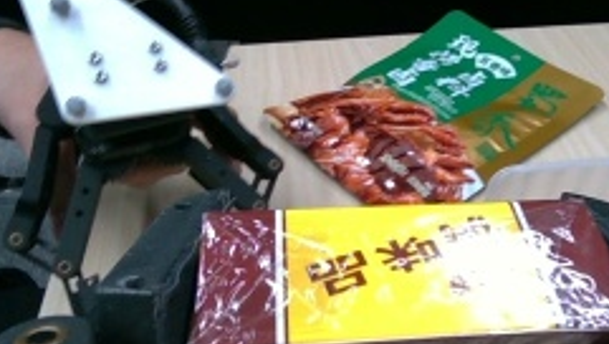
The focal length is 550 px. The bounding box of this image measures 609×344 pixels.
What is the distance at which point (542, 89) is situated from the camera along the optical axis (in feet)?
1.439

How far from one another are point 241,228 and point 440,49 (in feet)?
1.455

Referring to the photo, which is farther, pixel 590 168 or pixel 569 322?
pixel 590 168

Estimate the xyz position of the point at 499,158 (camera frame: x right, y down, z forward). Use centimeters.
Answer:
(13.9, -1.0, 38.3)

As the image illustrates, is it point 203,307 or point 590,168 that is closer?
point 203,307

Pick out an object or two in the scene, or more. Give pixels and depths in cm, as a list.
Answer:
- box (410, 289): 7.2 cm

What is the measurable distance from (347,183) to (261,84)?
0.147 metres

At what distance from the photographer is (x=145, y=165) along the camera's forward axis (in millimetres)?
275

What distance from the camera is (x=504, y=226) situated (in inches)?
3.15

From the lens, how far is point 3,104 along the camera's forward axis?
0.286m

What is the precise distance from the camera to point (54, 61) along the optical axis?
0.641 ft

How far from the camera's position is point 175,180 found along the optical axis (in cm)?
38.5

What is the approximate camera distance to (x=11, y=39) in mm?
299

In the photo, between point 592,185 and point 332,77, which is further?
point 332,77

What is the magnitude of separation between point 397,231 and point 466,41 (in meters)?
0.449

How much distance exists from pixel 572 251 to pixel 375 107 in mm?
349

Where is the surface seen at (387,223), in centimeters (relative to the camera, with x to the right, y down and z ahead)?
(1.2, 0.8, 8.0)

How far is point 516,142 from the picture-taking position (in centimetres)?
39.3
